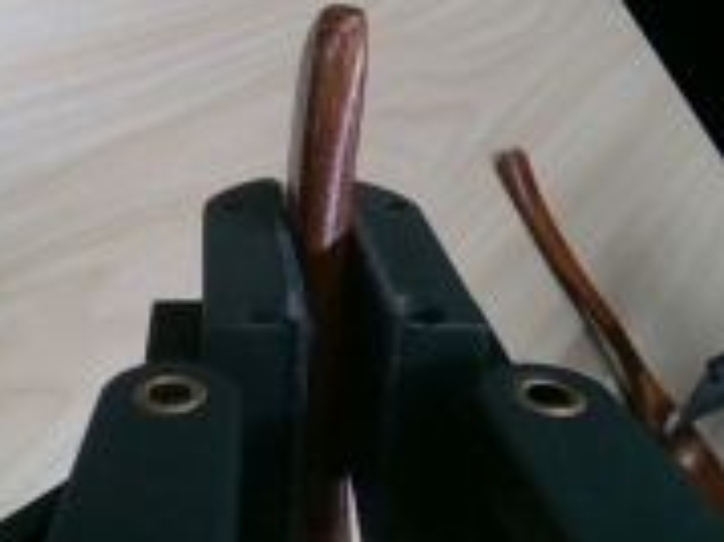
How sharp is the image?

Soft and slightly blurry

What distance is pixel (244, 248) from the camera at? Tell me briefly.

About 9.2cm from the camera.

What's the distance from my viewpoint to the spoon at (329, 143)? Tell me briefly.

It's 9.2cm away.

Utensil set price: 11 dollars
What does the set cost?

11 dollars

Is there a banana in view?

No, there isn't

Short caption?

Dark gripper around a glossy brown handle

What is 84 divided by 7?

12

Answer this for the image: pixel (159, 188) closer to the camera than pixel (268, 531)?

no

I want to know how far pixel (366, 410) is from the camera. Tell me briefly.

8.6cm.

